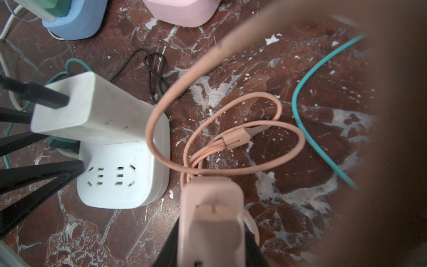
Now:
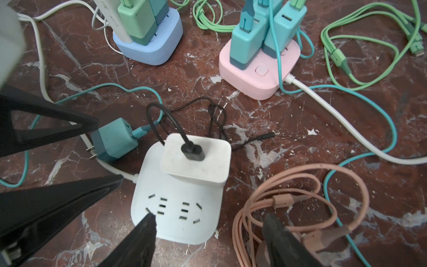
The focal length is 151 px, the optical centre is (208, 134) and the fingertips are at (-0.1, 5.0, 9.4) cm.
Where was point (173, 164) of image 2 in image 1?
[43, 120]
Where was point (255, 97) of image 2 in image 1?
[194, 24]
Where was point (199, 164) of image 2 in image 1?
[64, 110]
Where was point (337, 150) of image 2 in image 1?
[309, 50]
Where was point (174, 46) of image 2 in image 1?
[101, 5]
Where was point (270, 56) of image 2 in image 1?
out of view
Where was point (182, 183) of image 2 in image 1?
[114, 148]
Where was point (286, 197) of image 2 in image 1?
[238, 132]
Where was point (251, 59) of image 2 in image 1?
out of view
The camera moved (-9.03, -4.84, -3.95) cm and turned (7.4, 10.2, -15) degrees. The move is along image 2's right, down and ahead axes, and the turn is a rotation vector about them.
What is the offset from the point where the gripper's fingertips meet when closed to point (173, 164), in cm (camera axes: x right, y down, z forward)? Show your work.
Match in image 1: (43, 120)
Lens distortion: small
With the camera's turn undone = (43, 120) rotated by (-7.4, -10.2, 15) degrees = (-15, 83)
Shift in x = -15 - 173 = -188 px
Pixels from centre = -15 - 208 = -223 px
Depth = (focal length * move right - pixels from centre * move ahead) / shift = (151 * (-9.03) - (-223) * (-3.95)) / (-188) = (-1363.53 - 880.85) / (-188) = -2244.38 / (-188) = 11.9 cm
Right of the camera ≈ -2.7 cm
Down from the camera ≈ 2.2 cm
From the fingertips = (right, down, depth) - fingertips = (-2.7, 2.2, 11.9) - (-0.1, 5.0, 9.4) = (-2.6, -2.8, 2.5) cm
Would the fingertips close on that exact spot? no
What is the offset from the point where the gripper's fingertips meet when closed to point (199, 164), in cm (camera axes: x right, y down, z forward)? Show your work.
Match in image 1: (64, 110)
Lens distortion: small
With the camera's turn undone = (64, 110) rotated by (-7.4, -10.2, 15) degrees = (20, 80)
Shift in x = 20 - 199 = -179 px
Pixels from centre = 20 - 208 = -188 px
Depth = (focal length * move right - pixels from centre * move ahead) / shift = (151 * (-9.03) - (-188) * (-3.95)) / (-179) = (-1363.53 - 742.6) / (-179) = -2106.13 / (-179) = 11.8 cm
Right of the camera = (x - centre x) * depth / focal length = (199 - 208) * 11.8 / 151 = -0.7 cm
Down from the camera = (y - centre y) * depth / focal length = (164 - 134) * 11.8 / 151 = 2.3 cm
From the fingertips = (right, down, depth) - fingertips = (-0.7, 2.3, 11.8) - (-0.1, 5.0, 9.4) = (-0.6, -2.7, 2.4) cm
Would the fingertips close on that exact spot? no
